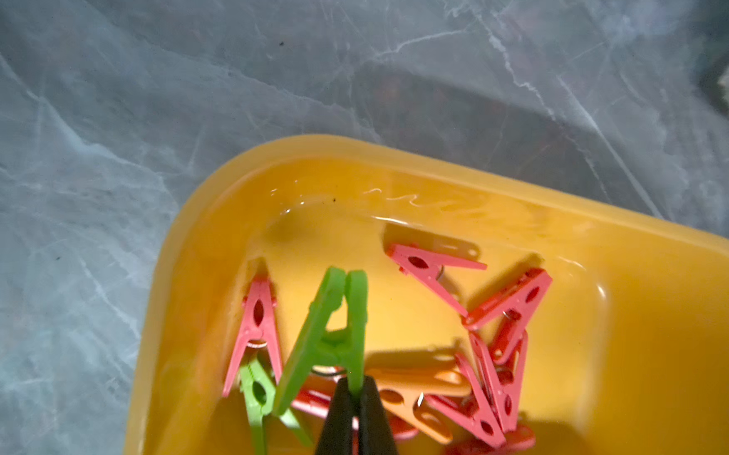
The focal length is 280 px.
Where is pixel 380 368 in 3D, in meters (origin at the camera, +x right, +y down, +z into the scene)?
(0.009, 0.074, 0.155)

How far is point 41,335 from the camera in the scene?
0.431 ft

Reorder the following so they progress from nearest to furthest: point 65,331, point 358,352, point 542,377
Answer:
1. point 358,352
2. point 65,331
3. point 542,377

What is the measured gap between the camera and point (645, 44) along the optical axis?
0.592ft

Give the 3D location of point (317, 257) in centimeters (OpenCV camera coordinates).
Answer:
(-2.5, 1.5, 14.7)

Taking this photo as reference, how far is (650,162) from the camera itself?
18.6 centimetres

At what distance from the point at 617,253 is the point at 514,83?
10.3cm

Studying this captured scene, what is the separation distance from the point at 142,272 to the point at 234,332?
2.10 inches

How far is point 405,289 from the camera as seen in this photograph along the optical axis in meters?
0.157

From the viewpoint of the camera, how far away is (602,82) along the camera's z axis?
0.580ft

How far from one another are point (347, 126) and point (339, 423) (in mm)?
127

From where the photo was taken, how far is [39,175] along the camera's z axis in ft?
0.420

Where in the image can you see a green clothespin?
(319, 340)

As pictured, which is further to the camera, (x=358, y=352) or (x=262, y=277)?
(x=262, y=277)

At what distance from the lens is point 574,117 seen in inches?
6.87

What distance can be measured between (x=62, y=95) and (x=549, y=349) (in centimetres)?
29.0

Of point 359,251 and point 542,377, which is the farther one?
point 542,377

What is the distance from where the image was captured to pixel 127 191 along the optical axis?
13.5cm
